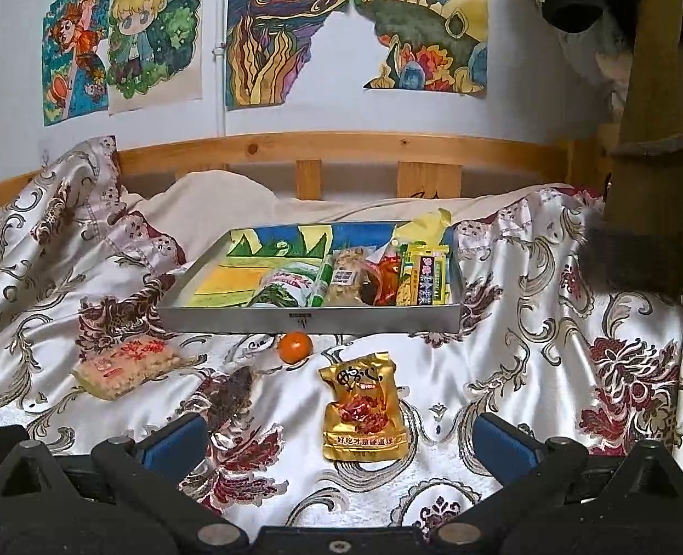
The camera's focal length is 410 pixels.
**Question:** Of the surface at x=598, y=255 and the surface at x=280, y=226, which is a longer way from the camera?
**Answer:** surface at x=280, y=226

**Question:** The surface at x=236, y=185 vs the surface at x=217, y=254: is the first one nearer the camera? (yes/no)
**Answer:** no

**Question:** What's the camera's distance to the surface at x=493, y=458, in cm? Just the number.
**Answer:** 11

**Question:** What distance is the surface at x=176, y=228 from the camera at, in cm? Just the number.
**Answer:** 68

